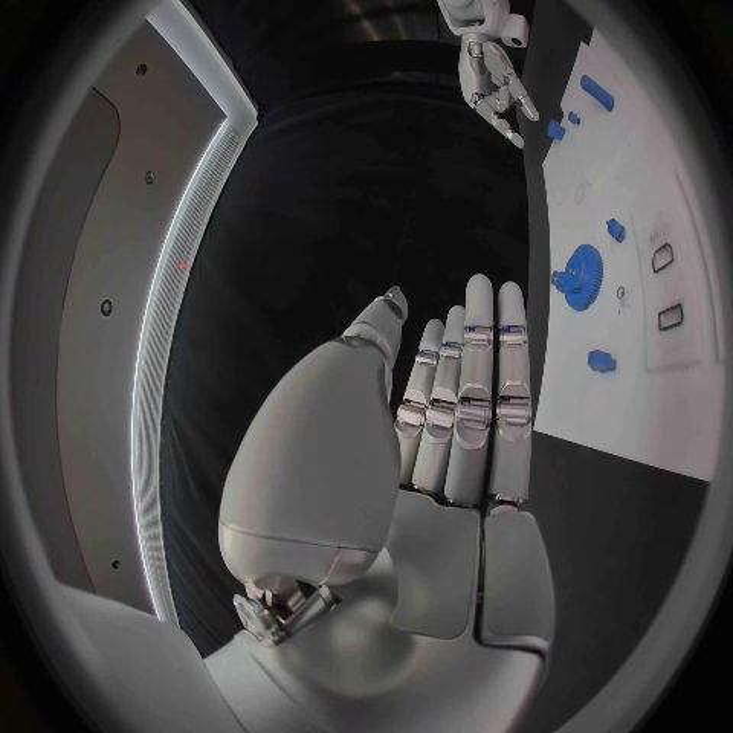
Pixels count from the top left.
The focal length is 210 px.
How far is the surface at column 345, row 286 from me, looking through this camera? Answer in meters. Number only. 0.656
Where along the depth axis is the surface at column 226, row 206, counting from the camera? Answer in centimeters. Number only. 101.8
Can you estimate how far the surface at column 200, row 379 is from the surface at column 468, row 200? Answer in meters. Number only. 1.300
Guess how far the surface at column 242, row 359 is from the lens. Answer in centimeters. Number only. 75.2
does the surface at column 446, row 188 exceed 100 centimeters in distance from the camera No
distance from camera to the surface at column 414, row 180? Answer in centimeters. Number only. 62.8
